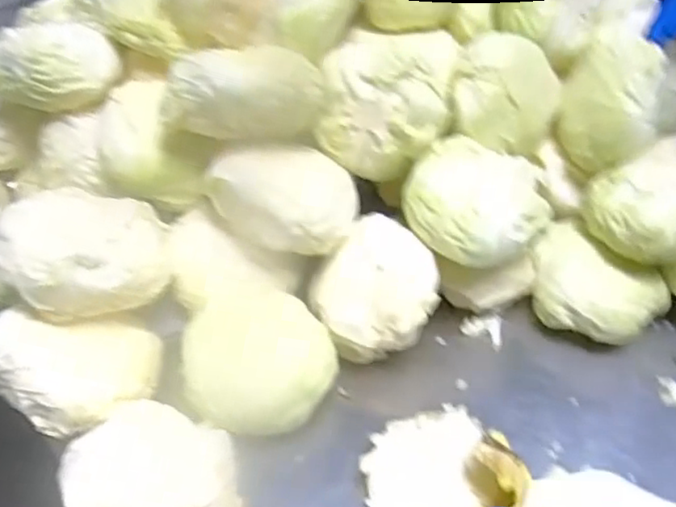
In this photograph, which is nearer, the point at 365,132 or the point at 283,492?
the point at 283,492

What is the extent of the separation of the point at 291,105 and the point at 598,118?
1.101 feet

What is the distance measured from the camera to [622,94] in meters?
0.666

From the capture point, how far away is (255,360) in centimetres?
59.1

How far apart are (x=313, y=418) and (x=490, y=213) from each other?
269mm

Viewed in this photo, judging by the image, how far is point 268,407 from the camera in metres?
0.584

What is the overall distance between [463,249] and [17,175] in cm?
56.6

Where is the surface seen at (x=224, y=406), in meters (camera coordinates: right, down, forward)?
(-0.106, 0.143, 0.591)

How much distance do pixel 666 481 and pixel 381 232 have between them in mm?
368

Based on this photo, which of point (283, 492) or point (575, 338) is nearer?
point (283, 492)

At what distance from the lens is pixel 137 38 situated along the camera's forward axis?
71.9 cm

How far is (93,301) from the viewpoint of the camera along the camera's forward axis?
1.883 ft

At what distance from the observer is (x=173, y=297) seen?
0.674 meters

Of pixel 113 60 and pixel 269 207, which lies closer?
pixel 269 207

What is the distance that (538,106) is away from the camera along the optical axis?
711 mm

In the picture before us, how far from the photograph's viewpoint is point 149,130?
690 millimetres

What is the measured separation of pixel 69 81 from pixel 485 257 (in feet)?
1.620

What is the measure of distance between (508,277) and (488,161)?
0.447ft

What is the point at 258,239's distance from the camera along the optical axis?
2.115 feet

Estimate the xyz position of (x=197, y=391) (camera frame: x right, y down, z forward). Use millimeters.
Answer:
(-135, 132, 606)

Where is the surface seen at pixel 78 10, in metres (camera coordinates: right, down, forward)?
(-0.291, -0.273, 0.708)
